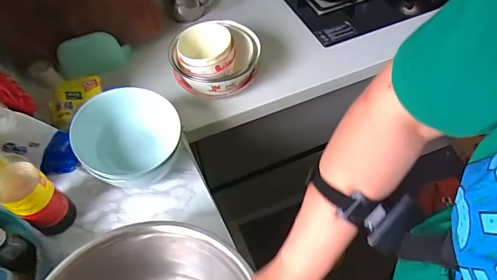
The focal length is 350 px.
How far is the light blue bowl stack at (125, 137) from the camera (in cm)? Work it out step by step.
Edge pixels: (69, 137), (181, 137)
Actual size ~ 22.2 cm
Apparent size = 181 - 69 = 112 px
Depth = focal length * actual size / apparent size = 350 * 22.2 / 112 = 69.4 cm
